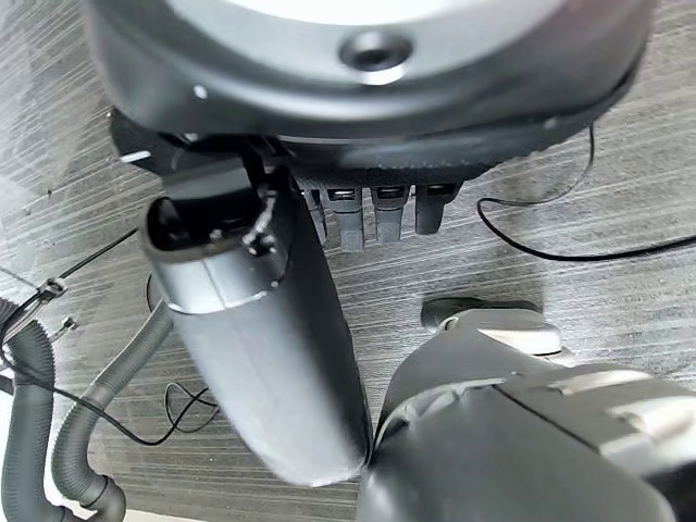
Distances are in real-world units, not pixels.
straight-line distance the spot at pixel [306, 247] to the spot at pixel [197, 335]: 1 inch
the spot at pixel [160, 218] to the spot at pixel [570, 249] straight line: 24 inches
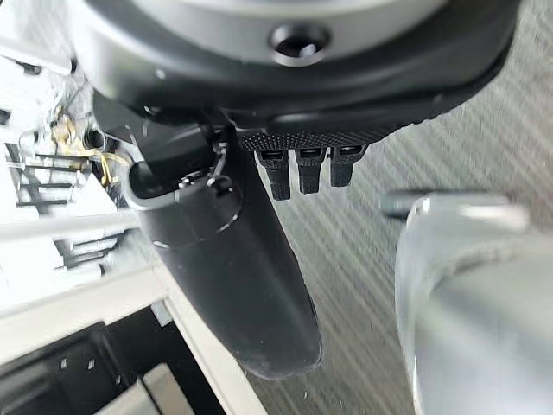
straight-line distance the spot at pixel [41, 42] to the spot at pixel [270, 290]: 61 inches
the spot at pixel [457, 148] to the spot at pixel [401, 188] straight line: 5 inches
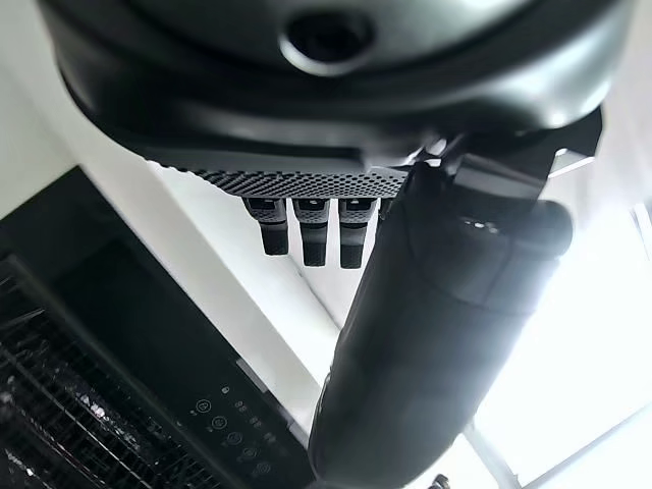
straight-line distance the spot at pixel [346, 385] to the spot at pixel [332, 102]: 3 inches
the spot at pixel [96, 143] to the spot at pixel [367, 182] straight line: 10 inches
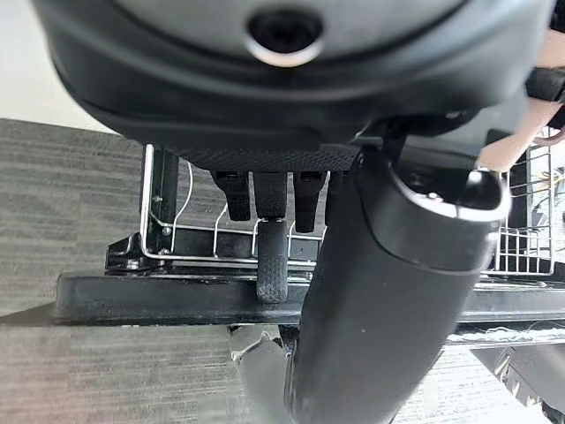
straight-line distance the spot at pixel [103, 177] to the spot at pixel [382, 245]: 30 inches
